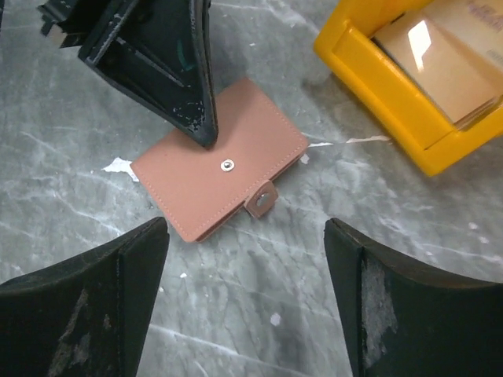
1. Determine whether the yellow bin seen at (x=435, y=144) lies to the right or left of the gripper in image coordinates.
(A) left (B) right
B
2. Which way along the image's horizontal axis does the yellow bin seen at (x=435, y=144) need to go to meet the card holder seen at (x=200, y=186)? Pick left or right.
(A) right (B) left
B
